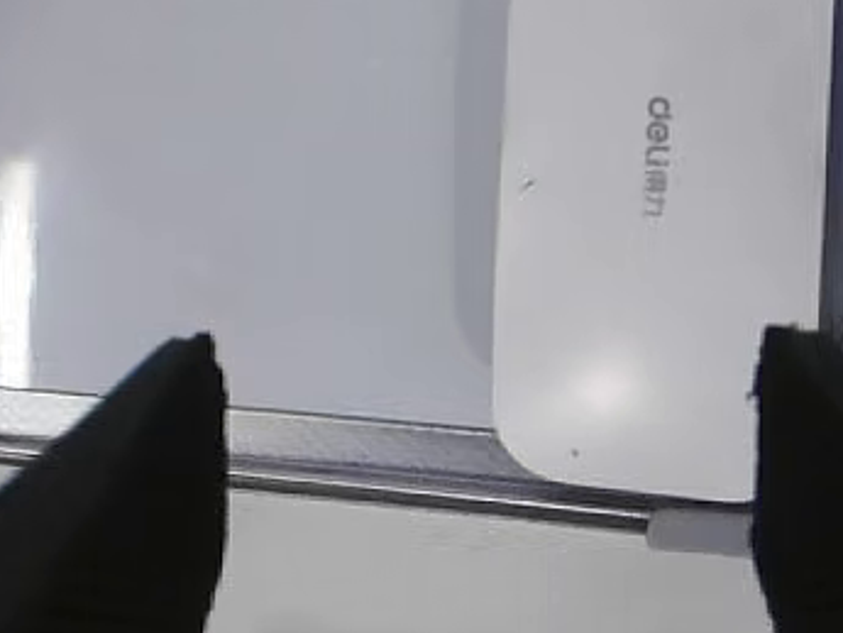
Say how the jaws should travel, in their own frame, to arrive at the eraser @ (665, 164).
Right: 38 mm, down: 25 mm, forward: 110 mm

